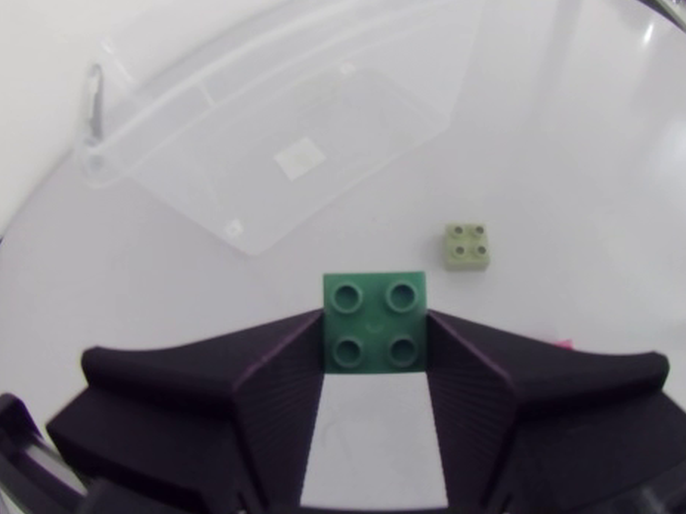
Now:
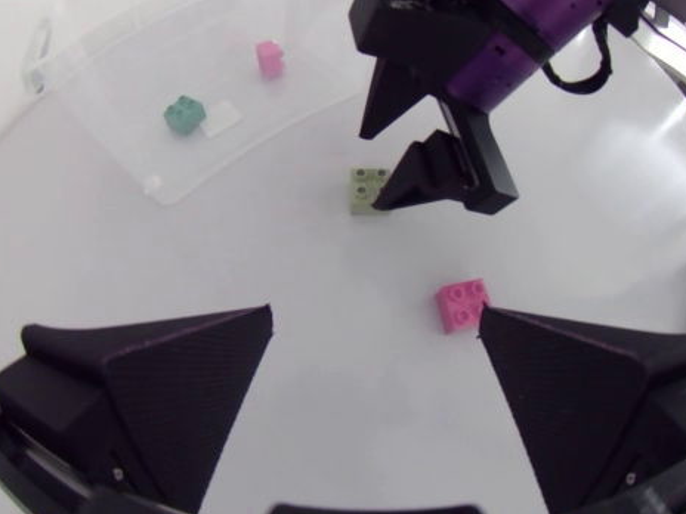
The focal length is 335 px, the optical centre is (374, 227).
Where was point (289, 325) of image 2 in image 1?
[385, 383]
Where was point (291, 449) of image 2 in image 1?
[381, 494]
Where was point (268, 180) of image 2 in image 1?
[359, 231]
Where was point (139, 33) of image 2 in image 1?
[199, 54]
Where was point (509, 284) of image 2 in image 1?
[594, 337]
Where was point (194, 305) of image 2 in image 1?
hidden
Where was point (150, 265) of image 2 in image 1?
[238, 317]
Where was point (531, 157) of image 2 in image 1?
[619, 196]
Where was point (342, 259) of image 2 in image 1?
hidden
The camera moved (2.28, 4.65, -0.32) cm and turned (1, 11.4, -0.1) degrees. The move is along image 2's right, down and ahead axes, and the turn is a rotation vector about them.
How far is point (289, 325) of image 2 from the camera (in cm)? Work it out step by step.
Same point in image 1: (385, 383)
Lens distortion: too large to triangulate
Depth by eye ≈ 21.7 cm
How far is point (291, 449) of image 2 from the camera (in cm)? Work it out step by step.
Same point in image 1: (381, 494)
Lens distortion: too large to triangulate
Depth by eye ≈ 17.8 cm
